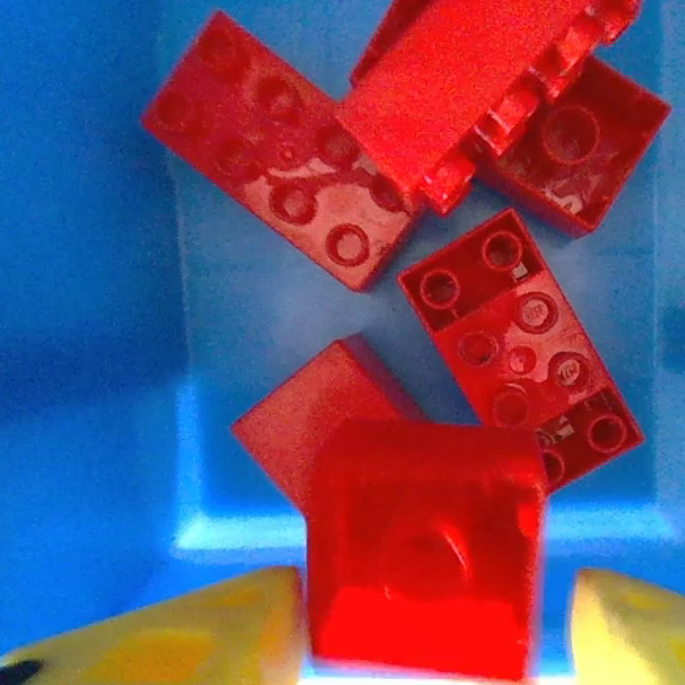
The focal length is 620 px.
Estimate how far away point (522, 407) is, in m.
0.143
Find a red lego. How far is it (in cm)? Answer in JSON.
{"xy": [424, 511], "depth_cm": 7.9}
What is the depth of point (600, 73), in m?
0.128
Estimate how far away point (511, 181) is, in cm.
13.7
